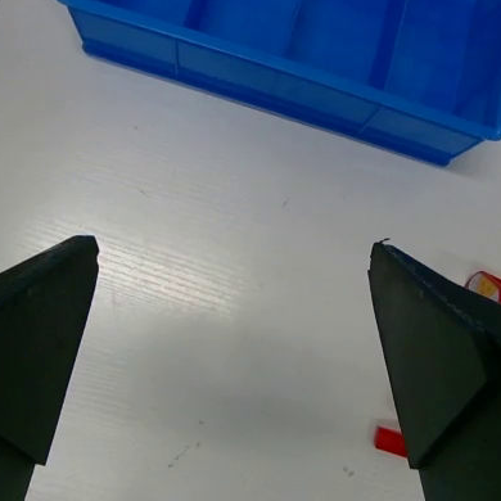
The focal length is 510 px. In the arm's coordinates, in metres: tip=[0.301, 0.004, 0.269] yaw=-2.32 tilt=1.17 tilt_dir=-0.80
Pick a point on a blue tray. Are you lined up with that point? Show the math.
Blue tray: at (360, 12)
Where the gripper would land if lowered vertically: (202, 308)
Offset right in the picture: about 0.135 m
Offset up in the picture: about 0.270 m
Picture right, in the arm's axes = (cos(yaw), sin(yaw)) = (cos(-2.32), sin(-2.32)) = (-0.681, -0.732)
Picture up, in the arm's axes = (-sin(yaw), cos(yaw)) = (0.732, -0.681)
Move = offset right * picture right + offset up * picture up = 0.135 * (-0.681, -0.732) + 0.270 * (0.732, -0.681) = (0.106, -0.283) m
New position = tip + move = (0.301, 0.004) + (0.106, -0.283) = (0.407, -0.279) m
Length of the move = sqrt(0.106^2 + (-0.283)^2) = 0.302 m
Lined up (within 0.02 m)? 0.302 >= 0.02, so no
